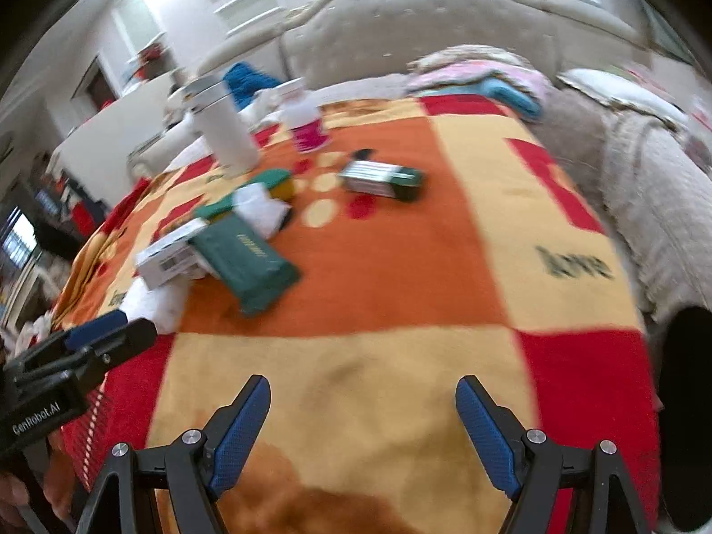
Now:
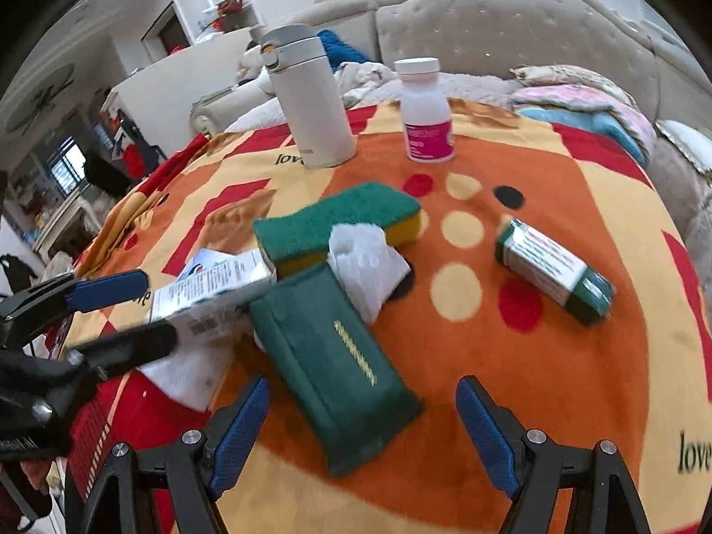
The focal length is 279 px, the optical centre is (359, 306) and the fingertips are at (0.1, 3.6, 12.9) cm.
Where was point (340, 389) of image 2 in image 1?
[242, 259]
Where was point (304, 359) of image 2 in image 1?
[223, 251]
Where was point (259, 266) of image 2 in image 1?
[198, 223]
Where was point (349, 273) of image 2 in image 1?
[246, 211]
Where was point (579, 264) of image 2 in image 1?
[394, 167]
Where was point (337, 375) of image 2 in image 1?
[240, 253]
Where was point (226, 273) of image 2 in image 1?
[179, 232]
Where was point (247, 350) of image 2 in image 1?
[199, 288]
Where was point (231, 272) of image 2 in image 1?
[182, 230]
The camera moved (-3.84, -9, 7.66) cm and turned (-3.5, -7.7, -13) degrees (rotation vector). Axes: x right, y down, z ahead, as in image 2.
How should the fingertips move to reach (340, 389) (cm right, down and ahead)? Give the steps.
Match in image 1: (242, 259)
Lens distortion: small
Corrected for the turn = (242, 259) rotated by (3.5, 7.7, 13) degrees = (297, 223)
Disparity in y = 223 - 389 = -166 px
Pixels from centre = 223 - 306 = -83 px
Depth = (focal length * move down - pixels from centre * move ahead) / disparity = (279 * (-9) - (-83) * 7.66) / (-166) = (-2511 - (-635.78)) / (-166) = -1875.22 / (-166) = 11.3 cm
Right of the camera = (x - centre x) * depth / focal length = (340 - 359) * 11.3 / 279 = -0.8 cm
Down from the camera = (y - centre y) * depth / focal length = (389 - 306) * 11.3 / 279 = 3.4 cm
From the fingertips = (right, down, depth) - fingertips = (-0.8, 3.4, 11.3) - (0.1, 3.6, 12.9) = (-0.9, -0.2, -1.6) cm
Is that point where the fingertips would close? yes
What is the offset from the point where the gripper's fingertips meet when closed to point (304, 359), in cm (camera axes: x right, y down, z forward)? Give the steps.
Match in image 1: (223, 251)
Lens distortion: too large to triangulate
Depth ≈ 11.2 cm
Right of the camera = (x - centre x) * depth / focal length = (304 - 359) * 11.2 / 279 = -2.2 cm
Down from the camera = (y - centre y) * depth / focal length = (359 - 306) * 11.2 / 279 = 2.1 cm
From the fingertips = (right, down, depth) - fingertips = (-2.2, 2.1, 11.2) - (0.1, 3.6, 12.9) = (-2.3, -1.5, -1.7) cm
Is that point where the fingertips would close? no
